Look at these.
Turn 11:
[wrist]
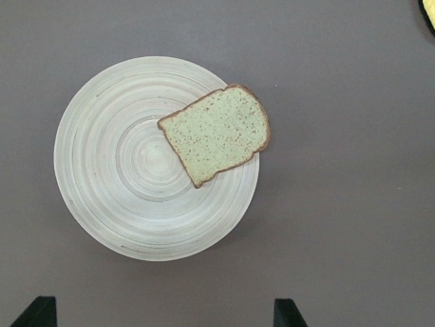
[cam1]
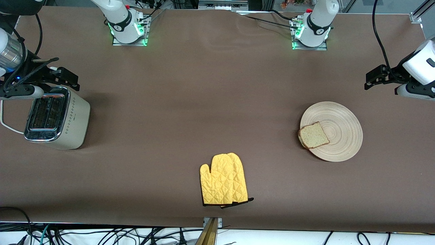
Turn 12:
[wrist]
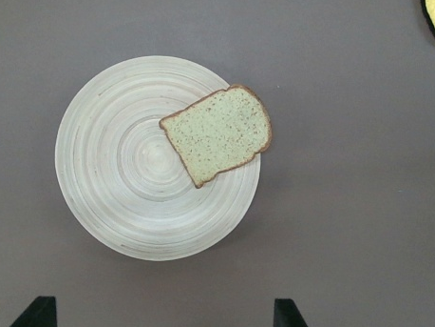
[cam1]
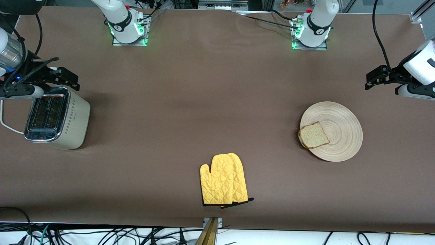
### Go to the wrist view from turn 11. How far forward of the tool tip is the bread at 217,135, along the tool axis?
About 366 mm.

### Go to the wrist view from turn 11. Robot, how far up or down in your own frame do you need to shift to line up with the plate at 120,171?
Up by 20 mm.

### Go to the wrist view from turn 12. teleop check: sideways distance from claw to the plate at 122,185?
Left by 95 mm.

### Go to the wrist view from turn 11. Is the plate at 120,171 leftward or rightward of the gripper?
Left.

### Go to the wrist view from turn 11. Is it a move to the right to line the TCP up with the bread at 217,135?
Yes.

